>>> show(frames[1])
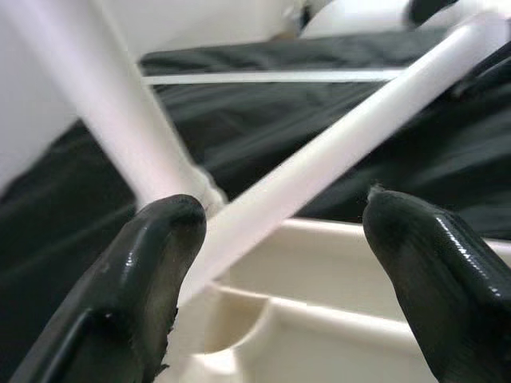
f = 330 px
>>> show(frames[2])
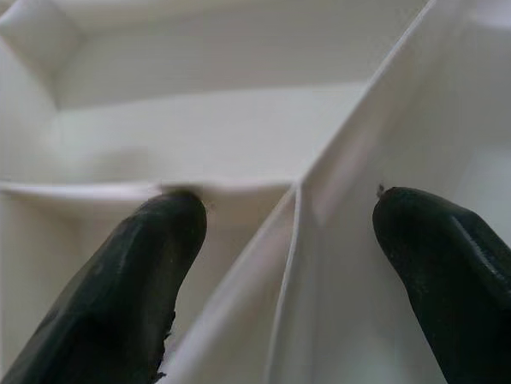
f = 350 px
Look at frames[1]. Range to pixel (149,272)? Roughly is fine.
Approx. 0.06 m.
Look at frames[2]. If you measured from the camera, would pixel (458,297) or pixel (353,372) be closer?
Pixel (458,297).
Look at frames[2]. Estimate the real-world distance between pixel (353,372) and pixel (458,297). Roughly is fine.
Approx. 0.04 m.
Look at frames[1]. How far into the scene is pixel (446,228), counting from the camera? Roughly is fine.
Approx. 0.07 m.
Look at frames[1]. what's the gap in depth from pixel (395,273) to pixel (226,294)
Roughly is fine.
Approx. 0.15 m.
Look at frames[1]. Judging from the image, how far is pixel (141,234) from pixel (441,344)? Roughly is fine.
Approx. 0.07 m.
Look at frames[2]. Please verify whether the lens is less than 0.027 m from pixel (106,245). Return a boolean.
False
